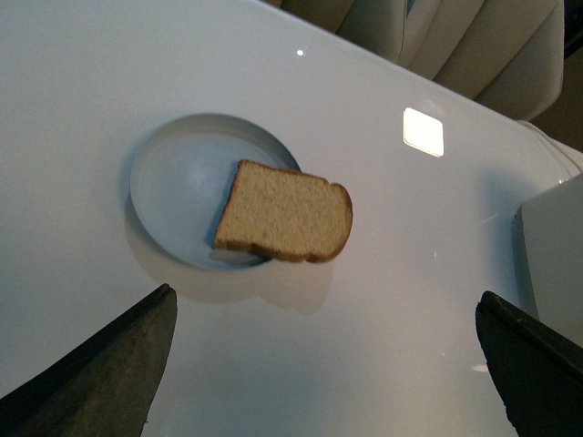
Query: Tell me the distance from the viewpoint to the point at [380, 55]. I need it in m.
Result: Looks like 0.698 m.
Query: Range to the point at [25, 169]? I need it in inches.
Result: I'd estimate 14.3 in.
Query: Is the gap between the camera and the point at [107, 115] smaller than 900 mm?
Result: yes
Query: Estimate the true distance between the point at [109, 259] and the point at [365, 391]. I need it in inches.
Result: Roughly 11.7 in.
